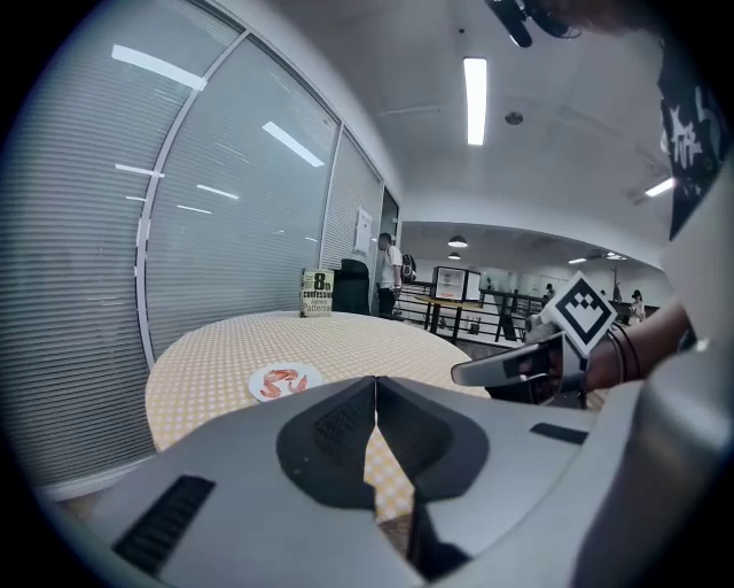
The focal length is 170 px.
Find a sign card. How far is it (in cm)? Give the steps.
Location: (315, 292)
Edge pixels: (301, 293), (332, 294)
Apparent size = sqrt((332 - 301)**2 + (294 - 293)**2) = 31 px
Physical size ~ 16.1 cm
Distance from the camera = focal length * physical size / apparent size = 170 * 16.1 / 31 = 88.3 cm
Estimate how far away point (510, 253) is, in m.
3.50
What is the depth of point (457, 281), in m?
2.31
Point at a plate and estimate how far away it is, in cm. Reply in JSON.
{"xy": [286, 383], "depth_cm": 32.3}
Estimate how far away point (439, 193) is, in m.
2.75
